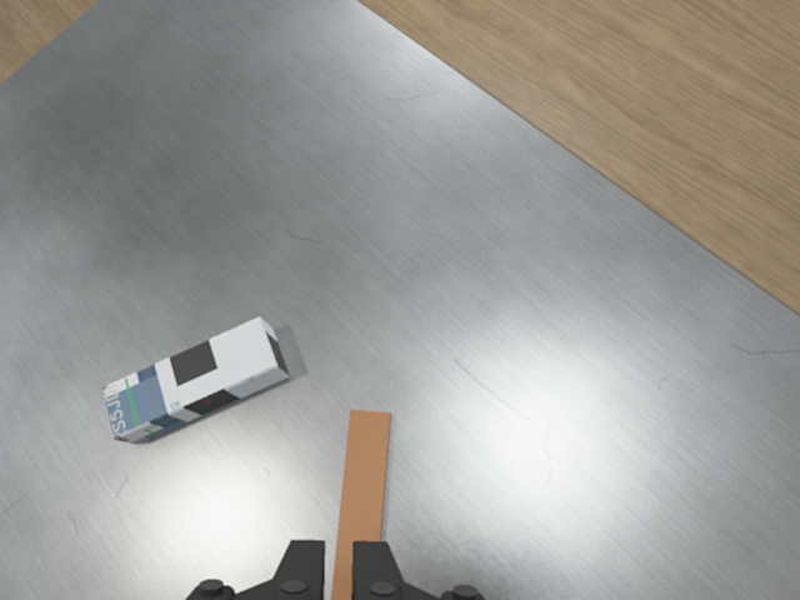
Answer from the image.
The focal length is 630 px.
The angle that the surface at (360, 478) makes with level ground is 0°.
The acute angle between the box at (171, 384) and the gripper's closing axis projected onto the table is 23°.
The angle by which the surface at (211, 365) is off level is 0°.
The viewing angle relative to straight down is 21°.
